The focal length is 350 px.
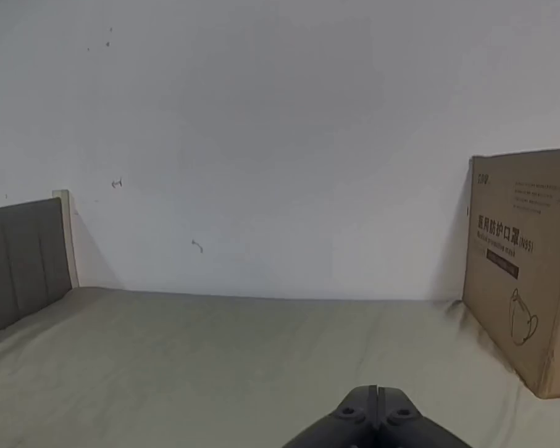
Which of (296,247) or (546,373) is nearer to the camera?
(546,373)

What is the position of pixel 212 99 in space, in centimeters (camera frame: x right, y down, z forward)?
(-24.5, -42.1, 115.9)

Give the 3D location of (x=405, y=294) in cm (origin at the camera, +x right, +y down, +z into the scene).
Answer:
(42.3, 24.3, 112.7)

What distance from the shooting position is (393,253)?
3.661 ft

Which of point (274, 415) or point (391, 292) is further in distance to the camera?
point (391, 292)

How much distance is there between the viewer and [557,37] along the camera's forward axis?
87.4 centimetres

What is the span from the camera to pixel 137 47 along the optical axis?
3.891ft

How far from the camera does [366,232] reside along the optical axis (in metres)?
1.123

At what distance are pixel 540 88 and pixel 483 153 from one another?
1.121 ft

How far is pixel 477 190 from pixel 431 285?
363 millimetres

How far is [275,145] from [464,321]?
80.7cm

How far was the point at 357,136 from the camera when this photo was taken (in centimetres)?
108.5

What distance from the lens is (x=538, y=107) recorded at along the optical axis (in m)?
0.939

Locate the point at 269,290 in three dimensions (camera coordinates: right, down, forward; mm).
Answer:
(-40, 228, 1211)

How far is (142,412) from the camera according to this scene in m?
0.571

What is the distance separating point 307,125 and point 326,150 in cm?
10.2

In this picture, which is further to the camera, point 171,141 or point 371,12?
point 171,141

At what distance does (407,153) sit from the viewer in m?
1.063

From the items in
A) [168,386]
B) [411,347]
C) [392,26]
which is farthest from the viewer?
[392,26]

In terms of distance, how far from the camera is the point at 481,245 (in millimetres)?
910

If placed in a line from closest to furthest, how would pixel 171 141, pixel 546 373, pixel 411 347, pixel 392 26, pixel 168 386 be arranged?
pixel 546 373, pixel 168 386, pixel 411 347, pixel 392 26, pixel 171 141

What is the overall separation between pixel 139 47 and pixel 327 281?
1.109 m

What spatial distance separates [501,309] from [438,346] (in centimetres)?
19.1
